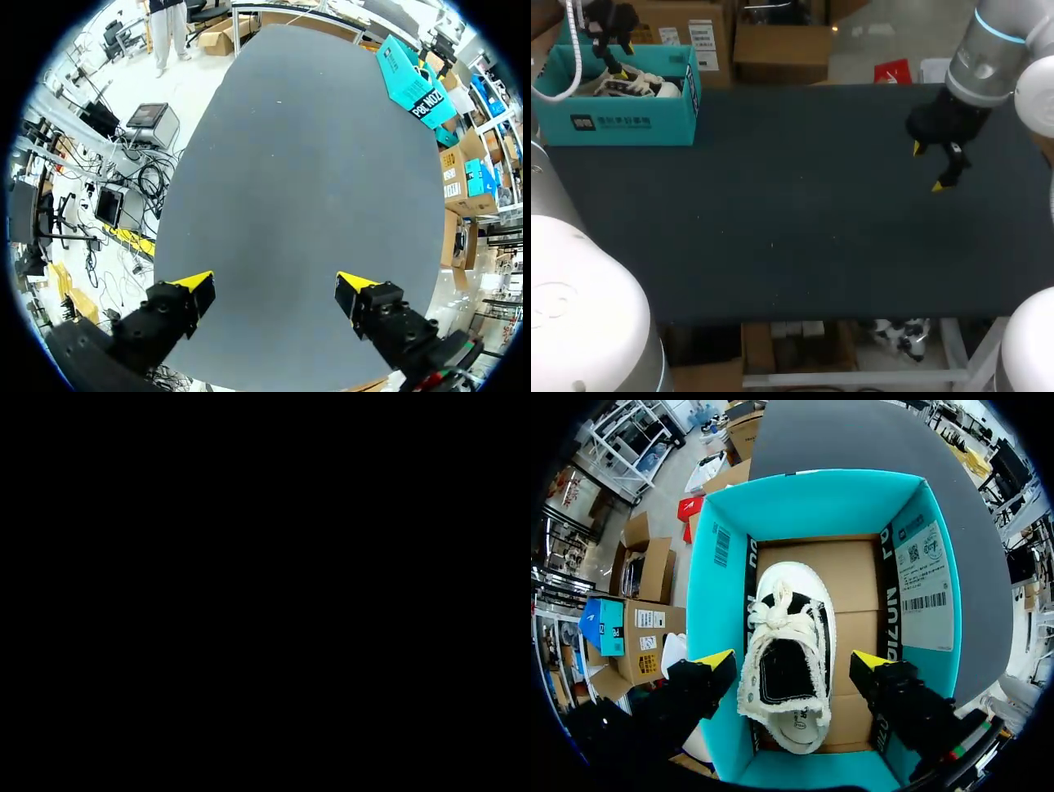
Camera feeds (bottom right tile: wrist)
Operator: What is the distance between the camera and the teal shoebox at pixel (719,563), in metres?
Robot: Approx. 0.161 meters
Operator: Find the real distance, not the image one, between the spot at pixel (688,649) and the teal shoebox at pixel (719,563). (in metres)
Robot: Approx. 0.088 meters
Operator: Camera distance of the spot at pixel (924,546), in metres?
Robot: Approx. 0.123 meters
Operator: Estimate the camera's range to the spot at pixel (730,697). (in metres)
Robot: Approx. 0.152 meters
Operator: Is the spot at pixel (820,509) nearer to the camera than the spot at pixel (855,550), or the other way round?
Robot: The spot at pixel (820,509)
